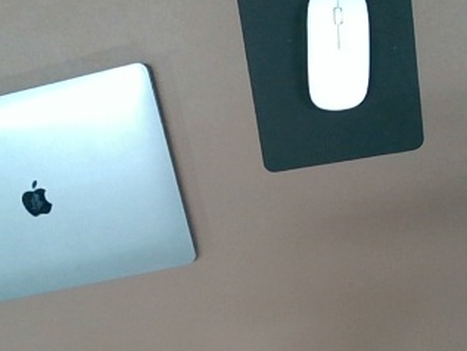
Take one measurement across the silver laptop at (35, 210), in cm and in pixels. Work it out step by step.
Actual size ≈ 21.2 cm
Edges: (7, 94), (55, 289)
Size in pixels = √((55 − 7)² + (289 − 94)²) = 201 px
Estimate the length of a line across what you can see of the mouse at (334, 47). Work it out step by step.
Actual size ≈ 5.7 cm
Edges: (308, 47), (369, 47)
Size in pixels = 369 − 308 = 61 px
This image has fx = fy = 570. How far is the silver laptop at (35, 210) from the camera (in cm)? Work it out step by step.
Depth = focal length × actual size / size in pixels = 570 × 21.2 / 201 = 60.1 cm
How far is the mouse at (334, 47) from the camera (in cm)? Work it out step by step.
Depth = focal length × actual size / size in pixels = 570 × 5.7 / 61 = 53.3 cm
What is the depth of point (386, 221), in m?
0.61
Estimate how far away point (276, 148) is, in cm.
58.9
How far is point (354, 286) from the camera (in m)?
0.63
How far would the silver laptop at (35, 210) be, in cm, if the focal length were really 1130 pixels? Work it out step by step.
Depth = focal length × actual size / size in pixels = 1130 × 21.2 / 201 = 119.2 cm
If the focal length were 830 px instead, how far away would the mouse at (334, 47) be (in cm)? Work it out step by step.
Depth = focal length × actual size / size in pixels = 830 × 5.7 / 61 = 77.6 cm
